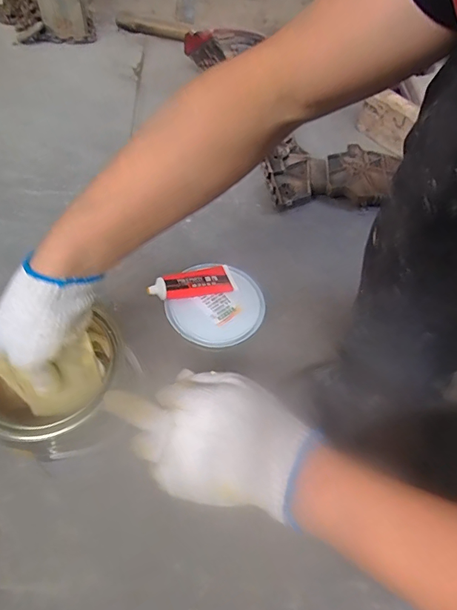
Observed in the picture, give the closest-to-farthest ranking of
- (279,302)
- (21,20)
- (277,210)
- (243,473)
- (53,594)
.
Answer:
(243,473), (53,594), (279,302), (277,210), (21,20)

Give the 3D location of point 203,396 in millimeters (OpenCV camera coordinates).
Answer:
(-20, 71, 338)

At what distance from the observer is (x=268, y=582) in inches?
18.98

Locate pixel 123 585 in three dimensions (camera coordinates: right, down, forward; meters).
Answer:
(-0.111, 0.297, 0.460)

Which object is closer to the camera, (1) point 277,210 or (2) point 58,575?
(2) point 58,575

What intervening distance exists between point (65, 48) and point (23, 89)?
0.181 m

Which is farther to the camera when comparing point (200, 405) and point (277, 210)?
point (277, 210)

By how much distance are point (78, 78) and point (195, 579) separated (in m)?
0.996

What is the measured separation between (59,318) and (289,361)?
0.341m

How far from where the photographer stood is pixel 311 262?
0.739m

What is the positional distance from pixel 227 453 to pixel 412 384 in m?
0.231

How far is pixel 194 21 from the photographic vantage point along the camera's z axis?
3.534ft

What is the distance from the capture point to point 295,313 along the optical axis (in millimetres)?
667

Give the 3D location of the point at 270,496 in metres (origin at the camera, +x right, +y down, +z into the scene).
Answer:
(0.029, 0.134, 0.306)

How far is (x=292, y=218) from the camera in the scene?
786 millimetres

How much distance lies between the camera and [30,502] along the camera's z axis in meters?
0.488

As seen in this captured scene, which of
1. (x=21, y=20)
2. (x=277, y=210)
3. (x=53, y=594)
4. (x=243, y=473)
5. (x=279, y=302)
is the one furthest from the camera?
(x=21, y=20)

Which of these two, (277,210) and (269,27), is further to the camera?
(269,27)

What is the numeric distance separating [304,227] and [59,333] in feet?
1.729

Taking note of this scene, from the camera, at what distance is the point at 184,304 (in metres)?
0.634

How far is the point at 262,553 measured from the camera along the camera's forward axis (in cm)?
49.6

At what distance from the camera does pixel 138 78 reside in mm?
975

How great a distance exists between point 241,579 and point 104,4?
49.65 inches
